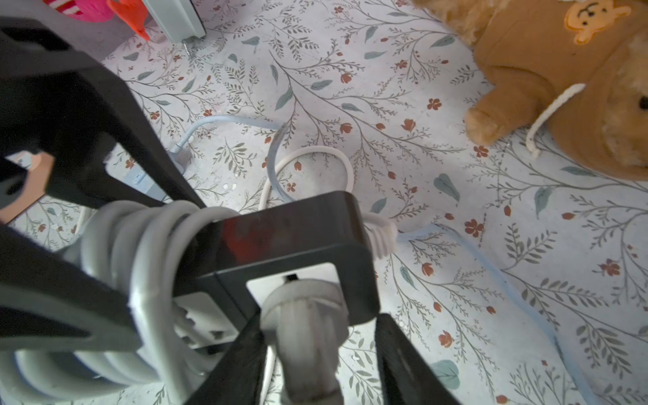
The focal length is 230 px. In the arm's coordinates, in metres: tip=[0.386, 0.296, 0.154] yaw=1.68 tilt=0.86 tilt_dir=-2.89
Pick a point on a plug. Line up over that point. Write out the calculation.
Plug: at (301, 308)
Spot straight below the gripper: (322, 327)
Offset right in the image ≈ -0.004 m
Offset up in the image ≈ 0.008 m
Image right, in the arm's axes = (cos(yaw), sin(yaw)) = (cos(1.68), sin(1.68)) = (-0.109, 0.994)
Image up, in the arm's axes = (-sin(yaw), cos(yaw)) = (-0.994, -0.109)
Move = offset right * image right + offset up * image up = -0.004 * (-0.109, 0.994) + 0.008 * (-0.994, -0.109) = (-0.008, -0.005) m
Target = tip + move = (0.386, 0.296) + (-0.008, -0.005) = (0.378, 0.291) m
Length of the move = sqrt((-0.008)^2 + (-0.005)^2) = 0.009 m
Lined up already (within 0.02 m)? 0.009 < 0.02, so yes
